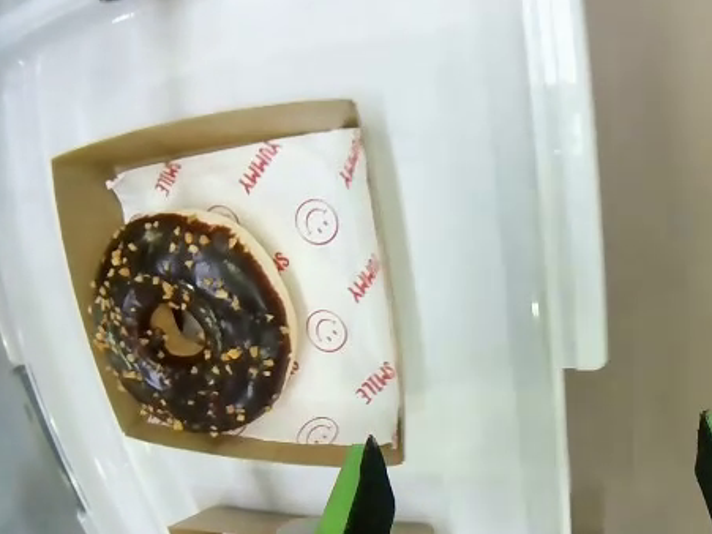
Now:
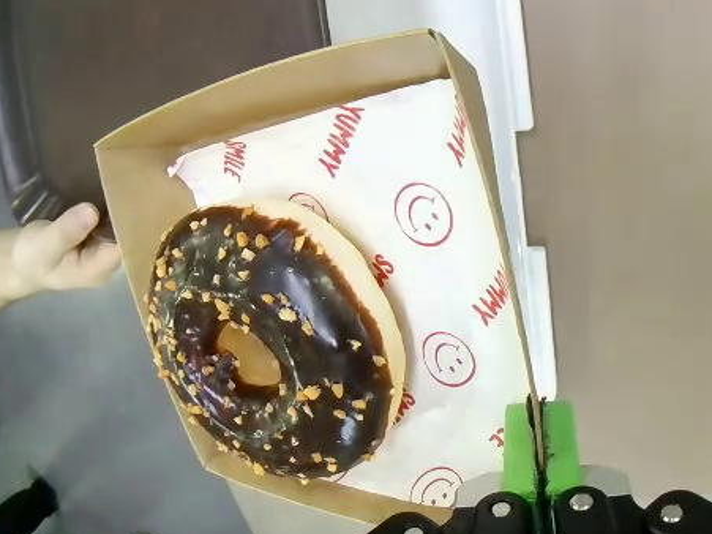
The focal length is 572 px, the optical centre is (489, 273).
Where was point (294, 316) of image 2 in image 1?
moved
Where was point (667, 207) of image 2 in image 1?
out of view
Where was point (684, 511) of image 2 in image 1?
on the gripper
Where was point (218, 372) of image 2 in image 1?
moved
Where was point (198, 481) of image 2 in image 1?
out of view
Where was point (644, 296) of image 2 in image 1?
out of view
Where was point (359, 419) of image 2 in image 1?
moved
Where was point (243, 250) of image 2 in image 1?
moved
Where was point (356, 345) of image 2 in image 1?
moved
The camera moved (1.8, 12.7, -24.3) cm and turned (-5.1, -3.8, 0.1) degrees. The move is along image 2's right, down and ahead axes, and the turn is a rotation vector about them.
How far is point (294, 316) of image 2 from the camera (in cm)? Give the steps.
Same point in image 1: it moved, so can't triangulate
Depth ≈ 14.4 cm
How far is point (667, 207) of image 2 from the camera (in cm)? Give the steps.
Same point in image 1: out of view, so can't triangulate
Depth ≈ 46.6 cm
